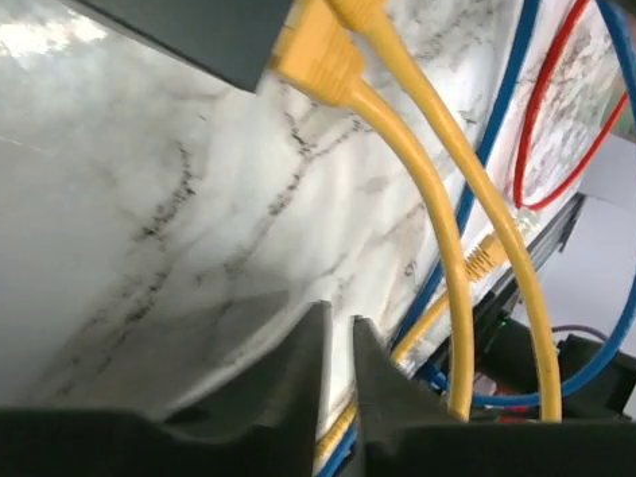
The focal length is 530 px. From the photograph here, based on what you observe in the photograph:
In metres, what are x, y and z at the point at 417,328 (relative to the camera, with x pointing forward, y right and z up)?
(0.264, 0.050, -0.046)

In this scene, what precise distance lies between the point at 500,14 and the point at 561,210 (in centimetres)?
50.2

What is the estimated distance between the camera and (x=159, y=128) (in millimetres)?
89

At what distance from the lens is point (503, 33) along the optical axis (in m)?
0.192

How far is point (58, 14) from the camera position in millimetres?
69

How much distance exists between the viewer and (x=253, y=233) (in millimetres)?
125

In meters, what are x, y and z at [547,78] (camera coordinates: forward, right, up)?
(0.257, 0.115, 0.080)

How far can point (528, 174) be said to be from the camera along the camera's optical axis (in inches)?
13.72

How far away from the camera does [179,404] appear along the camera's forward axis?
5.26 inches

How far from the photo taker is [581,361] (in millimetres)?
435

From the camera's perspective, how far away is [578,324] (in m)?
0.750

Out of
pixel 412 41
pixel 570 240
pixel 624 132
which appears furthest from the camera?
pixel 570 240

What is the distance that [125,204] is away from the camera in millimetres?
91

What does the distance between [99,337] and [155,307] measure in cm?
1.3

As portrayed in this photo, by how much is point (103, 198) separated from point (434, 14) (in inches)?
4.09

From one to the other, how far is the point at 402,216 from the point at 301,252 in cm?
6.2

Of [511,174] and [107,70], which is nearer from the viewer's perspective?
[107,70]

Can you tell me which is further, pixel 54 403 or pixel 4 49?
pixel 54 403

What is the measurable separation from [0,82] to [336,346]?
156 mm

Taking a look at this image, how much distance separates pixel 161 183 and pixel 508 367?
43.8 cm

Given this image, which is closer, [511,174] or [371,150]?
[371,150]

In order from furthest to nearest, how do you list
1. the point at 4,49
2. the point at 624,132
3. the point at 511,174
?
1. the point at 624,132
2. the point at 511,174
3. the point at 4,49

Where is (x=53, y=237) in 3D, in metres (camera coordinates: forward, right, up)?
(0.083, -0.040, 0.000)
